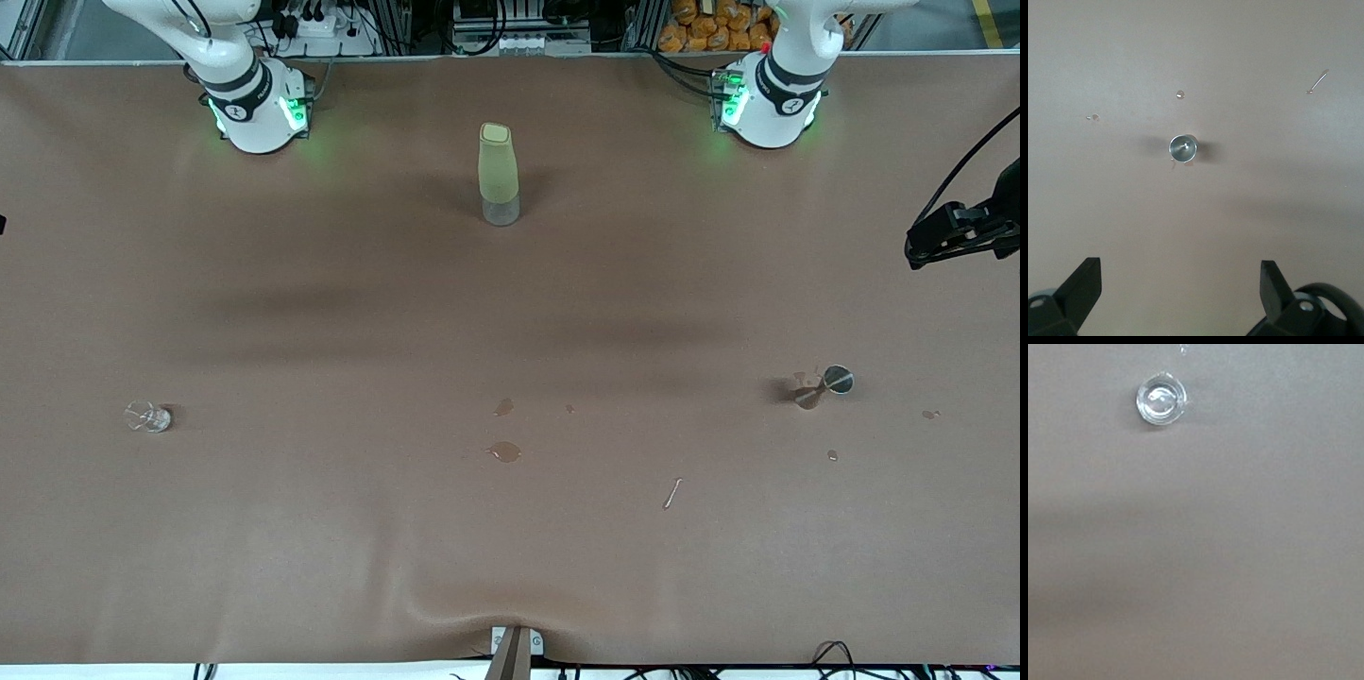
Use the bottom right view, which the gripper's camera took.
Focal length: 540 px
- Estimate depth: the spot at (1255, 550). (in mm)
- 622 millimeters.
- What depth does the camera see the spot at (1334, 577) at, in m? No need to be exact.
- 0.63 meters.
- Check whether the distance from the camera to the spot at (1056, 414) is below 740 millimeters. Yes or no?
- Yes.
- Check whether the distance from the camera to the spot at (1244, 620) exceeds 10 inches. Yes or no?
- Yes.
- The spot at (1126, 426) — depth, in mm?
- 590 millimeters.
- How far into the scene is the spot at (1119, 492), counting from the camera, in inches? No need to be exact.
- 24 inches.
